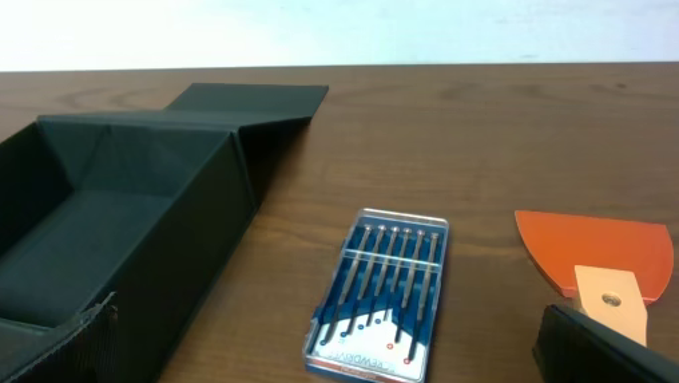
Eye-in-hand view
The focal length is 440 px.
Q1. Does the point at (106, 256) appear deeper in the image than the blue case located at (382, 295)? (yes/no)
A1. yes

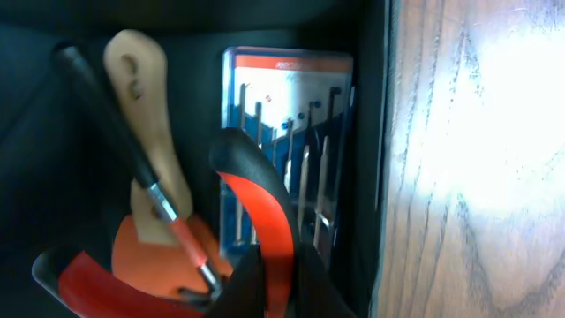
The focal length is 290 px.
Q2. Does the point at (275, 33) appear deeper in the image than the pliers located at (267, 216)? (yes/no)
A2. yes

